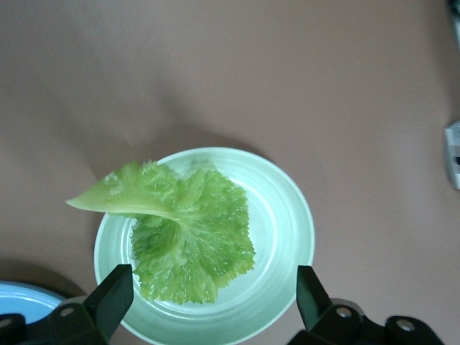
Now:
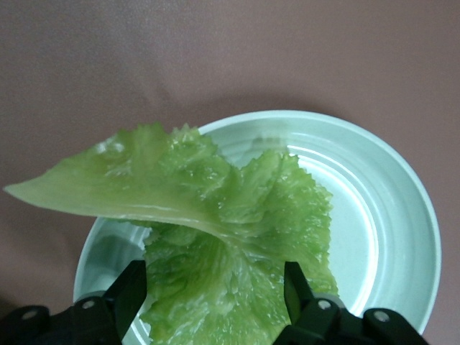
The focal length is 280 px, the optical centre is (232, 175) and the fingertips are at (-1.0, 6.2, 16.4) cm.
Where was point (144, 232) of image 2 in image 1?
[132, 222]
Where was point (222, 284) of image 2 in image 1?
[178, 247]
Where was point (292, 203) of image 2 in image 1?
[220, 198]
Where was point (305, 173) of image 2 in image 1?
[227, 179]
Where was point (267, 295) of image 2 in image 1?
[211, 255]
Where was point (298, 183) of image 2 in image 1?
[223, 186]
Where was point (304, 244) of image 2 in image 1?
[231, 222]
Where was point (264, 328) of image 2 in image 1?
[209, 274]
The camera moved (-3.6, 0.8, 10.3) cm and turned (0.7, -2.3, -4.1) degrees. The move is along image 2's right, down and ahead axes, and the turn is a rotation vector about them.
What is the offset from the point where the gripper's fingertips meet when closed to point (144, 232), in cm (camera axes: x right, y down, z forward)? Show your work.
In image 1: (132, 222)
Lens distortion: small
With the camera's turn undone = (132, 222) rotated by (-0.7, 2.3, 4.1) degrees = (141, 218)
Parallax in y = 218 - 232 = -14 px
Pixels from centre = 218 - 175 = 43 px
Depth = (focal length * move down - pixels from centre * move ahead) / parallax = (280 * 0.8 - 43 * 10.3) / (-14) = (224 - 442.9) / (-14) = -218.9 / (-14) = 15.6 cm
Right of the camera = (x - centre x) * depth / focal length = (144 - 232) * 15.6 / 280 = -4.9 cm
Down from the camera = (y - centre y) * depth / focal length = (232 - 175) * 15.6 / 280 = 3.2 cm
Offset = (right, down, depth) - fingertips = (-4.9, 3.2, 15.6) - (-1.0, 6.2, 16.4) = (-3.9, -3.0, -0.8) cm
Between the fingers? no
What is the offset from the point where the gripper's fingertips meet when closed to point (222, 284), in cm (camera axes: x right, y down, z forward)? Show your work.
In image 1: (178, 247)
Lens distortion: small
With the camera's turn undone = (178, 247) rotated by (-0.7, 2.3, 4.1) degrees = (184, 246)
Parallax in x = 184 - 222 = -38 px
Pixels from centre = 184 - 232 = -48 px
Depth = (focal length * move right - pixels from centre * move ahead) / parallax = (280 * (-3.6) - (-48) * 10.3) / (-38) = (-1008 - (-494.4)) / (-38) = -513.6 / (-38) = 13.5 cm
Right of the camera = (x - centre x) * depth / focal length = (222 - 232) * 13.5 / 280 = -0.5 cm
Down from the camera = (y - centre y) * depth / focal length = (284 - 175) * 13.5 / 280 = 5.3 cm
Offset = (right, down, depth) - fingertips = (-0.5, 5.3, 13.5) - (-1.0, 6.2, 16.4) = (0.5, -0.9, -2.9) cm
Between the fingers? maybe
